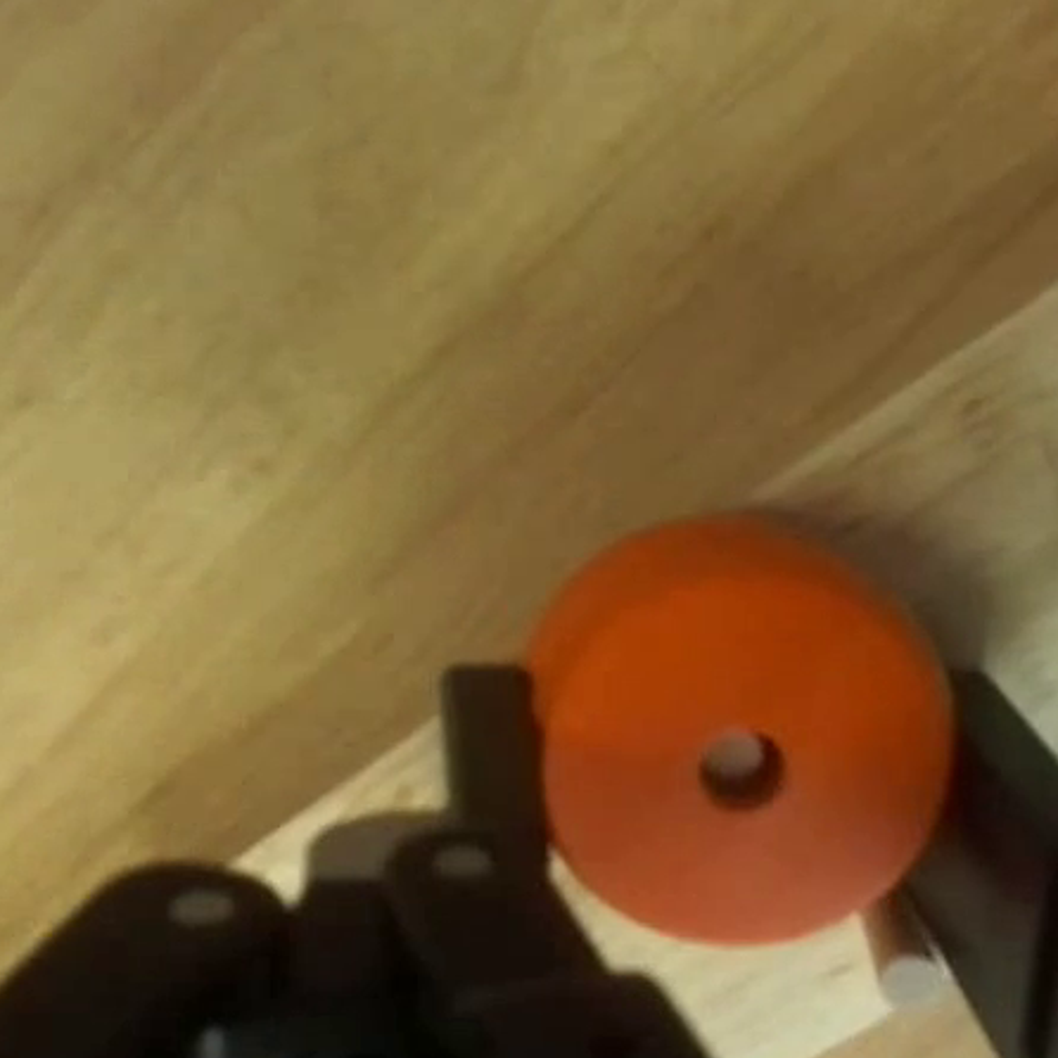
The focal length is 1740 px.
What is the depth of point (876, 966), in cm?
16.5
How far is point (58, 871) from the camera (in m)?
0.20
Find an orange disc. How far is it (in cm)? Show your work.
Location: (736, 679)
Edges: (545, 755), (950, 702)
Size in the image = √((950 − 545)² + (755 − 702)²) = 408 px
True size ≈ 3.5 cm
Distance from the camera = focal length × true size ÷ size in the image = 1740 × 3.5 ÷ 408 = 14.9 cm
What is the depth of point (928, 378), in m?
0.17
